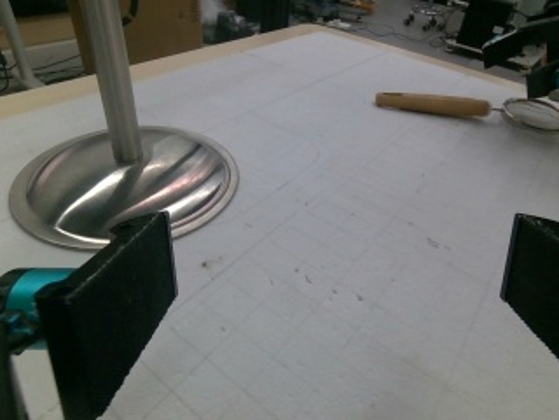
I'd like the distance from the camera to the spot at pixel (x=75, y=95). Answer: 38.1 centimeters
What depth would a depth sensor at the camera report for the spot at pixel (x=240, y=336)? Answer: 18.4 centimeters
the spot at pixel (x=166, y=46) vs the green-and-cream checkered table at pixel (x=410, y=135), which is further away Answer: not found
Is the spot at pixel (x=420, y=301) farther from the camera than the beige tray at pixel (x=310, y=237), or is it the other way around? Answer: no beige tray in view
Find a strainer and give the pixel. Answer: (x=470, y=109)
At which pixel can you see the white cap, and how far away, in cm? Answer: not found
